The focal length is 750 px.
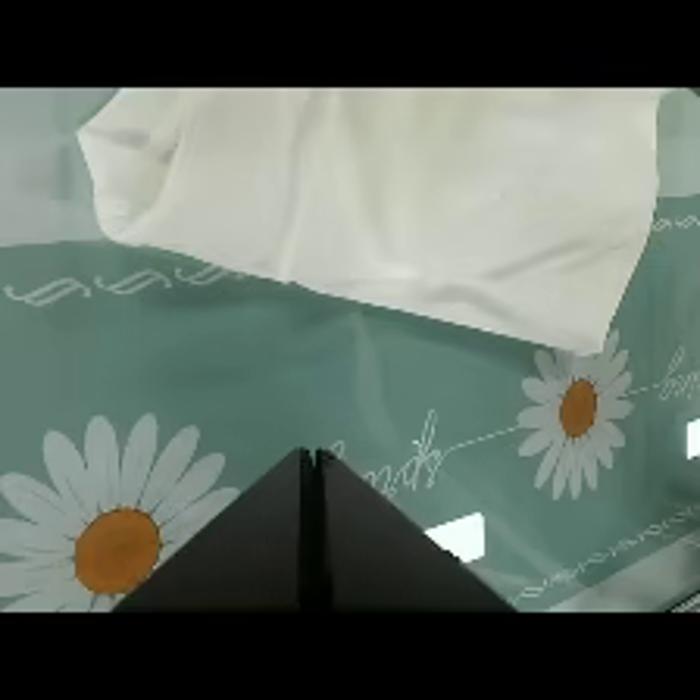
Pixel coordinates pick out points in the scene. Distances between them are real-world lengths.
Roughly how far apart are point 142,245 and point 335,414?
128mm

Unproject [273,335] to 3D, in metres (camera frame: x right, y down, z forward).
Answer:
(-0.025, -0.012, 0.352)

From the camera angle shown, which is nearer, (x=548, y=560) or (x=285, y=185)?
(x=285, y=185)

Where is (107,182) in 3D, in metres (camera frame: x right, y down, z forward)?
(-0.088, -0.072, 0.301)

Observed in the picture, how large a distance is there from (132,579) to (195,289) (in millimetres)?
128

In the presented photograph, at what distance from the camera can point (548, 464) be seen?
476 mm

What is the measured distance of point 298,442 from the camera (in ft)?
1.198

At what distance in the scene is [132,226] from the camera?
309 millimetres

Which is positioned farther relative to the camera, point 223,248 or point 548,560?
point 548,560

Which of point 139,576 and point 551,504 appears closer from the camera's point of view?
point 139,576

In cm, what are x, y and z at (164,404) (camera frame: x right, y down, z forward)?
(-7.0, 1.8, 32.4)

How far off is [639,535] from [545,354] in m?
0.179

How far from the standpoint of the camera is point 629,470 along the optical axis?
528mm

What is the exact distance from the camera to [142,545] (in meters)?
0.323

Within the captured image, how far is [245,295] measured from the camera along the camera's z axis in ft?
1.121

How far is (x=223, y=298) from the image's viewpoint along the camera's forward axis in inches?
13.20

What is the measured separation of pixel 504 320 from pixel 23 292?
0.844 ft

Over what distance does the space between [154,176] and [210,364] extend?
0.275 ft

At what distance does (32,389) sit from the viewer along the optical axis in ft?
0.959

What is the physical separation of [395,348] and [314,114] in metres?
0.125

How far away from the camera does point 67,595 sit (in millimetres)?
306
